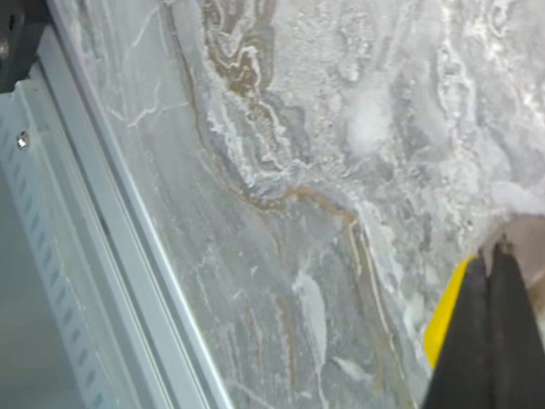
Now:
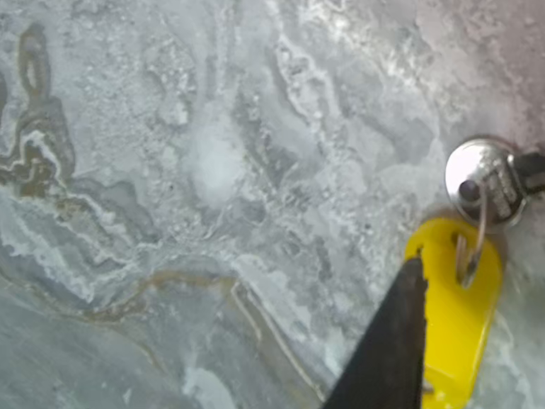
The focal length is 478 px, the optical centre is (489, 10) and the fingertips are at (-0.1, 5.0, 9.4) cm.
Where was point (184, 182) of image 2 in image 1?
[340, 125]
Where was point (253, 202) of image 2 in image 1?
[385, 163]
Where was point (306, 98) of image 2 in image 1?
[451, 97]
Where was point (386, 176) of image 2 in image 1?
[497, 188]
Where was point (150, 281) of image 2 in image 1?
[294, 191]
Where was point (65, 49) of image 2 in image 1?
out of view
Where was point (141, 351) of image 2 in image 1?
[272, 241]
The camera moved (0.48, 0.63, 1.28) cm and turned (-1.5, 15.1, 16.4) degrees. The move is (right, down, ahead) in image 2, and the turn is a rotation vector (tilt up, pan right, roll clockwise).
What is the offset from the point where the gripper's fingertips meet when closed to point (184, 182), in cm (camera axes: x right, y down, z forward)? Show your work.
In image 1: (340, 125)
Lens distortion: small
With the camera's turn undone = (340, 125) rotated by (1.5, -15.1, -16.4) degrees = (233, 185)
Shift in x = 233 - 184 = 49 px
Pixels from centre = 233 - 489 = -256 px
Depth = (focal length · move right - pixels from centre · move ahead) / shift = (478 · 0.48 - (-256) · 1.28) / 49 = (229.44 - (-327.68)) / 49 = 557.12 / 49 = 11.4 cm
Right of the camera ≈ -7.3 cm
Down from the camera ≈ 3.9 cm
Offset = (right, down, depth) - fingertips = (-7.3, 3.9, 11.4) - (-0.1, 5.0, 9.4) = (-7.2, -1.1, 2.0) cm
Would closing now pinch that exact spot? no
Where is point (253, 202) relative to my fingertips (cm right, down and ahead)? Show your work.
In image 1: (385, 163)
Lens distortion: small
With the camera's turn undone = (385, 163) rotated by (1.5, -15.1, -16.4) degrees = (297, 205)
Shift in x = 297 - 253 = 44 px
Pixels from centre = 297 - 489 = -192 px
Depth = (focal length · move right - pixels from centre · move ahead) / shift = (478 · 0.48 - (-192) · 1.28) / 44 = (229.44 - (-245.76)) / 44 = 475.2 / 44 = 10.8 cm
Right of the camera ≈ -5.4 cm
Down from the camera ≈ 4.1 cm
Offset = (right, down, depth) - fingertips = (-5.4, 4.1, 10.8) - (-0.1, 5.0, 9.4) = (-5.3, -0.9, 1.4) cm
Would closing now pinch that exact spot? no
